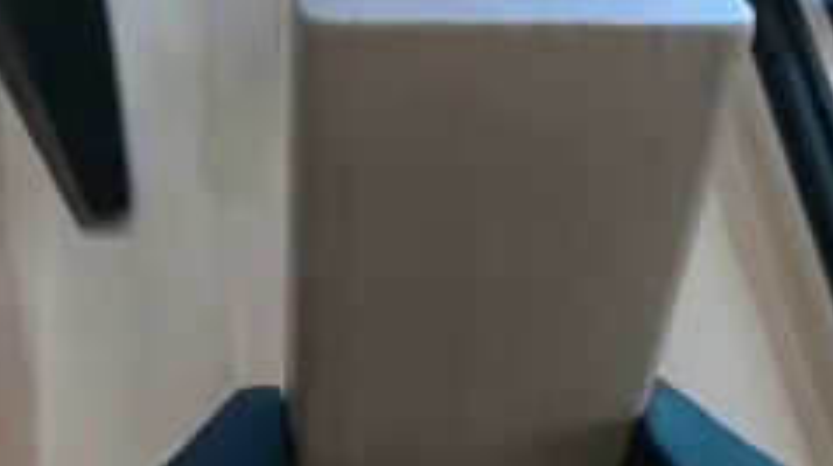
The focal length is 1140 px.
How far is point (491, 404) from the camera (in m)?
0.09
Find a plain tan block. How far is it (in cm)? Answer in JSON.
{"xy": [512, 204], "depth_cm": 8.0}
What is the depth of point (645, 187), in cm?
7.9
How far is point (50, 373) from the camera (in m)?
0.42
